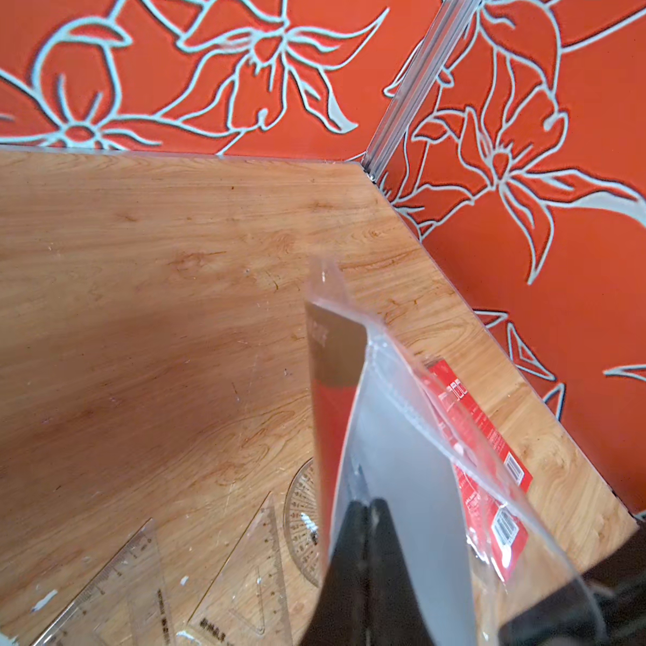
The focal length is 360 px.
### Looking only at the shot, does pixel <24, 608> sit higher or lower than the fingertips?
lower

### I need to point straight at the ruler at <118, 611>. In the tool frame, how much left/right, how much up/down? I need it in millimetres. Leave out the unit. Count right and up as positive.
-142, -149

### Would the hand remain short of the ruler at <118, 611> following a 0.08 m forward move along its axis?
no

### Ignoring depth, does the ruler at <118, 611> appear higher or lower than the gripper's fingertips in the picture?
lower

